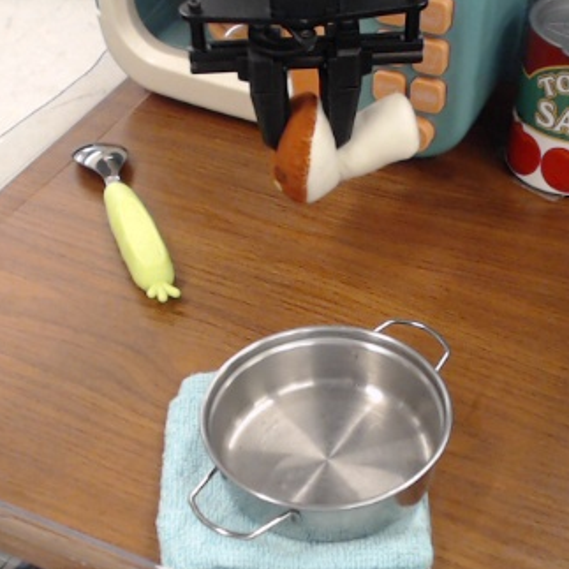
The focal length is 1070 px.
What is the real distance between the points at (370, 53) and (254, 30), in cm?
5.1
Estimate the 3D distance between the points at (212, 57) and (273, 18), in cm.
3.4
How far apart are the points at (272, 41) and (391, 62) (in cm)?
5.3
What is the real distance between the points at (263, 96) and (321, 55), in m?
0.030
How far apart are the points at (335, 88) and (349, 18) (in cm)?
3.1
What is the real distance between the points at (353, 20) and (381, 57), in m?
0.019
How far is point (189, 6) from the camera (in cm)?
44.6
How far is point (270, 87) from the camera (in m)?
0.459
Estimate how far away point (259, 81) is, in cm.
45.6
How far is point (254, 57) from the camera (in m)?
0.448
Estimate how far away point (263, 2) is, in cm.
44.7
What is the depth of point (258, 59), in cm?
44.9
